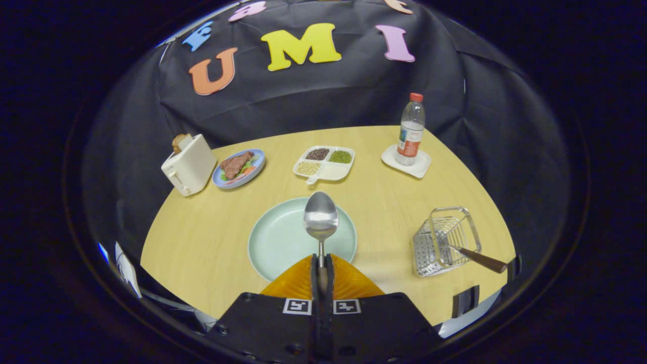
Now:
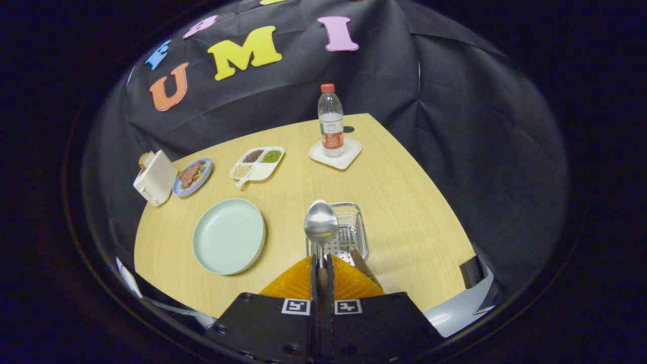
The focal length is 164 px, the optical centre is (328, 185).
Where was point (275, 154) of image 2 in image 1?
[344, 155]
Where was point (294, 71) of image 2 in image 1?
[352, 74]
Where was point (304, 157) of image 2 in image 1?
[376, 162]
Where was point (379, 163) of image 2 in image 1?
[446, 175]
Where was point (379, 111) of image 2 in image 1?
[429, 125]
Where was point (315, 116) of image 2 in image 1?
[369, 122]
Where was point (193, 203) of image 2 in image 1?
[240, 198]
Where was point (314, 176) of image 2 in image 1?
[392, 182]
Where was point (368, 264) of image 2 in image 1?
[451, 265]
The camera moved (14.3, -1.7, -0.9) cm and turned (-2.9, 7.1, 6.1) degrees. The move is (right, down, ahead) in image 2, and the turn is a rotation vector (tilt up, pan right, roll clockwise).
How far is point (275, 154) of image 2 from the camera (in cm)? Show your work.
In image 1: (344, 155)
Lens distortion: too large to triangulate
Depth by eye ~ 48.5 cm
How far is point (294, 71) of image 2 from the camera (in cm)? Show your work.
In image 1: (352, 74)
Lens distortion: too large to triangulate
Depth by eye ~ 56.3 cm
